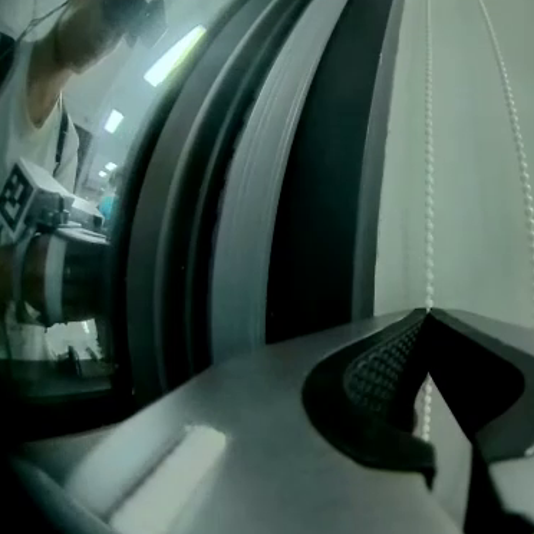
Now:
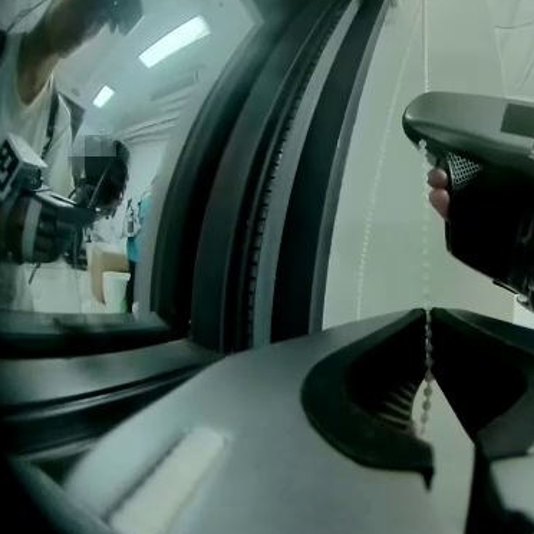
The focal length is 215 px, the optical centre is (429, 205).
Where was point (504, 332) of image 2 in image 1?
on the gripper
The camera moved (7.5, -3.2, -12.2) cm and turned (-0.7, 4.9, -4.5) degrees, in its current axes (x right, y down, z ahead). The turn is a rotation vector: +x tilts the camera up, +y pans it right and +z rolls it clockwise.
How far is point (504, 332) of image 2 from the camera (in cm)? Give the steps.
Same point in image 1: it moves with the camera, so can't triangulate
Depth by eye ~ 7.3 cm
